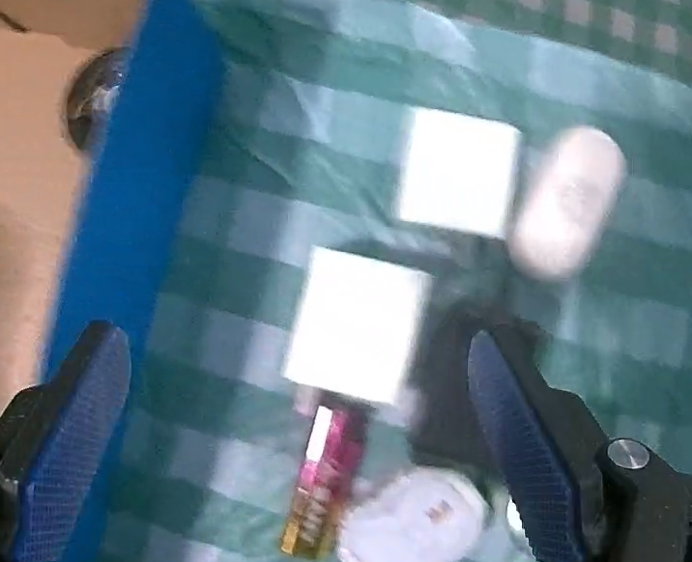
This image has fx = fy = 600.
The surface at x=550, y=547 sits 3.1 in from the camera.
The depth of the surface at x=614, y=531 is 2.8 in.
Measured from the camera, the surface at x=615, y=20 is 24.0 in away.
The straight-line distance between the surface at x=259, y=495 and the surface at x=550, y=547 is 8.6 in.
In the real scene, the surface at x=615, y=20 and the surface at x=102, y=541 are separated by 28.0 in, point to point.
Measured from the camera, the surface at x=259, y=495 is 10.8 in away.
